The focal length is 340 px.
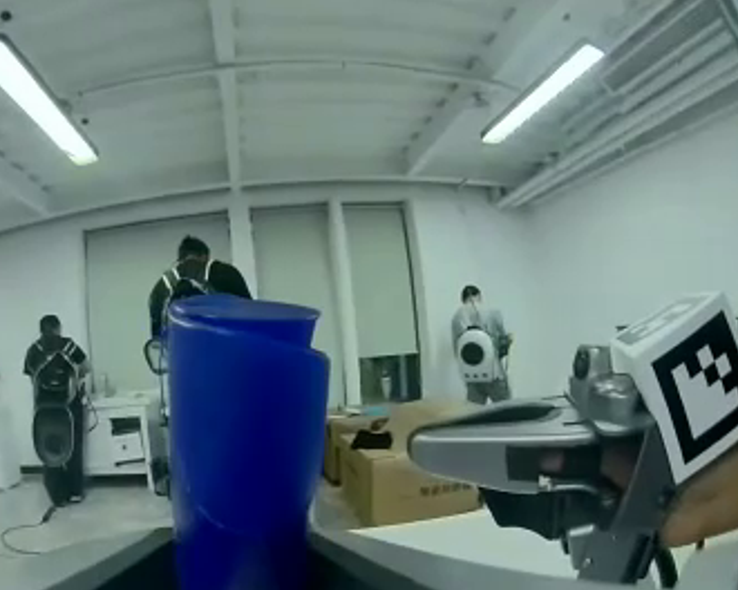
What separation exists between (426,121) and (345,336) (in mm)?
2193

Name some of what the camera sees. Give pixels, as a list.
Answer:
- bottle (240, 510)

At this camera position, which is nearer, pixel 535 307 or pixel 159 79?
pixel 159 79

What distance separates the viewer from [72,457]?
5.683 feet

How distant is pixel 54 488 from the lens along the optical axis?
5.073 feet

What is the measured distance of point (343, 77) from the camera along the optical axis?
2.433m

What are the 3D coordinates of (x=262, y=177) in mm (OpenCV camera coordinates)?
(-992, -1213, 3314)

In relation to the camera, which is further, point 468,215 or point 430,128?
point 468,215

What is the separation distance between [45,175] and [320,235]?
2861 millimetres

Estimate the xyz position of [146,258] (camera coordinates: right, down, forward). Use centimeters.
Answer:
(-222.0, -47.6, 301.1)

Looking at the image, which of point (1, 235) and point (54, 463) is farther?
point (1, 235)

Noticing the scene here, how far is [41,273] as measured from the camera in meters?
2.439

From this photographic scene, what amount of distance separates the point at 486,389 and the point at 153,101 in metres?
3.513

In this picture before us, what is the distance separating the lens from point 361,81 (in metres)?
2.529

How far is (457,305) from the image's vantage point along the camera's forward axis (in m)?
4.022

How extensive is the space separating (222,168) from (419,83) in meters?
1.927

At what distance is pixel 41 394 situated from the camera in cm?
165.7

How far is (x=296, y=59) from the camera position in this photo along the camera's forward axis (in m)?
2.130
